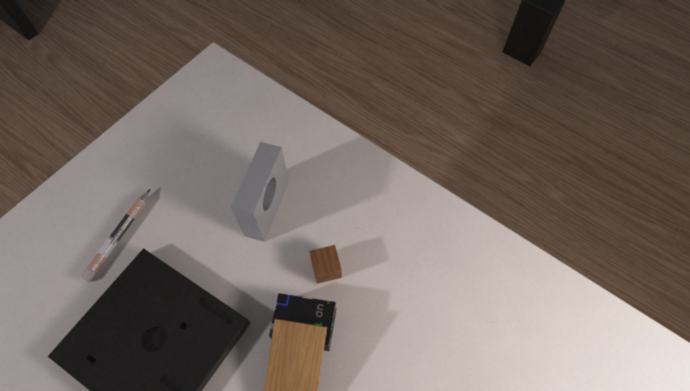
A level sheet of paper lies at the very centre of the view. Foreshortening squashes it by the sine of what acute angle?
About 62 deg

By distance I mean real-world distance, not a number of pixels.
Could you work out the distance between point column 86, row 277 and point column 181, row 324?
About 0.138 metres

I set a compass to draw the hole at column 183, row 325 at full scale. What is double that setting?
About 0.008 metres

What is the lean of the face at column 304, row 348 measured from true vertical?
About 69 deg

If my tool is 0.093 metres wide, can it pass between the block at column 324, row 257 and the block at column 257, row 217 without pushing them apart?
No

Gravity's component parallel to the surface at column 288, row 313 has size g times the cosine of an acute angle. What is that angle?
About 90 deg

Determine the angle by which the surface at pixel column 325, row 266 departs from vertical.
About 90 deg

